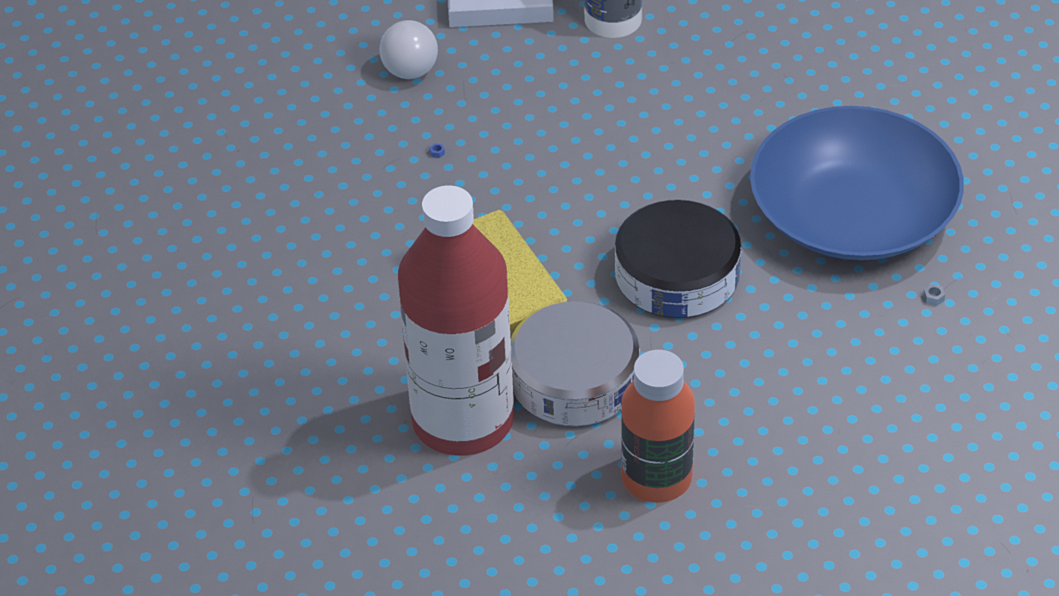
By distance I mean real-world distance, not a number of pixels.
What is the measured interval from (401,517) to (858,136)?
1.474 ft

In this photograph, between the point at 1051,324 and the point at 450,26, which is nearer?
the point at 1051,324

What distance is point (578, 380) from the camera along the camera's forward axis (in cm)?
159.2

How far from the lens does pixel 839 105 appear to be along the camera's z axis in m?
1.810

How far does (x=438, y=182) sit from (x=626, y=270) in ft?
0.586

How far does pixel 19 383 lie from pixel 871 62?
0.663 meters

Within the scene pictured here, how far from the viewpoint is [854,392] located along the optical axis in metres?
1.624

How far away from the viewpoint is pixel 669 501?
1.568 meters

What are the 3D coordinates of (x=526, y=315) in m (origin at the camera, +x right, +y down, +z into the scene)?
(-0.002, 0.011, 1.645)

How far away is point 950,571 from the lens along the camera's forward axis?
5.006 ft

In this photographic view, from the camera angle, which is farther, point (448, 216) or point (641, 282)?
point (641, 282)

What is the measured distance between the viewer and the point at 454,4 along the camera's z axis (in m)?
1.868

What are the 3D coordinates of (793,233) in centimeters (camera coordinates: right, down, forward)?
(18.1, -4.4, 170.5)

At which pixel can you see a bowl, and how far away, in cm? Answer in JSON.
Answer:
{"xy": [856, 181], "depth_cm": 175.0}

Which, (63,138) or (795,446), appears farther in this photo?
(63,138)

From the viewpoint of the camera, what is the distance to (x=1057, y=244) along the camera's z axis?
171.0cm

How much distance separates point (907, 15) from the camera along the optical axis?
1.874 meters

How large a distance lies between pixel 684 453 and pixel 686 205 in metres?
0.222
